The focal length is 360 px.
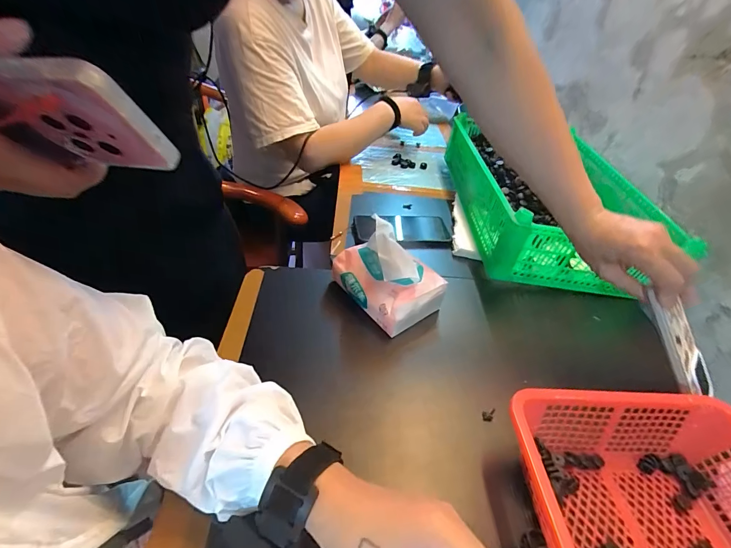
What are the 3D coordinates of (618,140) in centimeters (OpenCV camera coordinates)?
(55.3, -29.3, 78.7)

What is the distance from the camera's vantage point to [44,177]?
24.1cm

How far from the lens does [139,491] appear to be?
40.4 cm

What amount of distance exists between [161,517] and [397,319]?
29.2 centimetres

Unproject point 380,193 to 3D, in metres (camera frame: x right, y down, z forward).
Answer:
(0.032, -0.169, 0.757)

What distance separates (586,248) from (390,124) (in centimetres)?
56.8

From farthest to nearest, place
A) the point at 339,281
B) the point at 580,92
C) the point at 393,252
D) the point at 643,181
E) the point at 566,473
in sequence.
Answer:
the point at 580,92 > the point at 643,181 > the point at 339,281 > the point at 393,252 > the point at 566,473

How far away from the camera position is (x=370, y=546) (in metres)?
0.213

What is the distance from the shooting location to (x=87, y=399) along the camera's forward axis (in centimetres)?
24.7

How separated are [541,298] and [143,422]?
0.548 metres

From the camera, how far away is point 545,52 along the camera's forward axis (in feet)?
3.675

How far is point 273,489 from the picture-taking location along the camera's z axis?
245mm

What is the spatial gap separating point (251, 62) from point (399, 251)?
19.28 inches

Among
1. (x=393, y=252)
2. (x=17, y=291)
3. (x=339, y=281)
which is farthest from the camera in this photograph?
(x=339, y=281)

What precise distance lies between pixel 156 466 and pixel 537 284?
535 mm

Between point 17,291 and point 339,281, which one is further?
point 339,281

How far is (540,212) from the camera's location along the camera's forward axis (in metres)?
0.675

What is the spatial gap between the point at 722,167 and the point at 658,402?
46.7 centimetres

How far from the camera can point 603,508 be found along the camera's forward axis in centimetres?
32.9

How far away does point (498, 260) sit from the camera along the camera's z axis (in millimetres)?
540

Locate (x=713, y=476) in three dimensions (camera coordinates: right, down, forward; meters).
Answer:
(0.329, 0.191, 0.340)

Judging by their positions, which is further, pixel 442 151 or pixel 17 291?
pixel 442 151

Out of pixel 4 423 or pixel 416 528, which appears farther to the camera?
pixel 416 528
